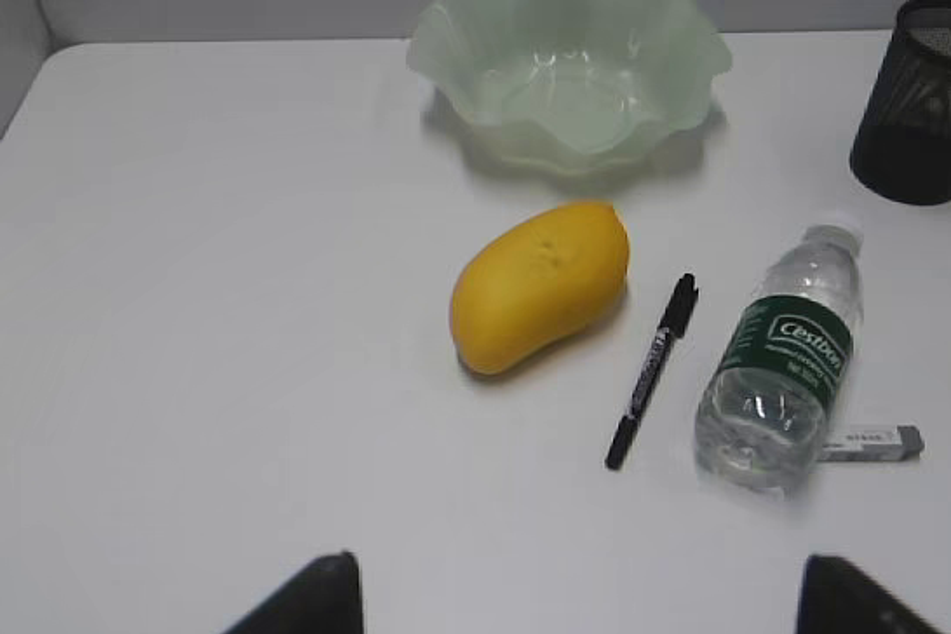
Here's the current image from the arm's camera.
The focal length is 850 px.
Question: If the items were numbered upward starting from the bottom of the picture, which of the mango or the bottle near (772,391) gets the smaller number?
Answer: the bottle

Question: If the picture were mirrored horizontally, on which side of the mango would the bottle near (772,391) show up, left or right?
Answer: left

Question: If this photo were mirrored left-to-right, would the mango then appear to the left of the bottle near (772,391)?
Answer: no

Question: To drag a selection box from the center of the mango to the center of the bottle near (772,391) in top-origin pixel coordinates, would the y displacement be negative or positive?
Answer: positive

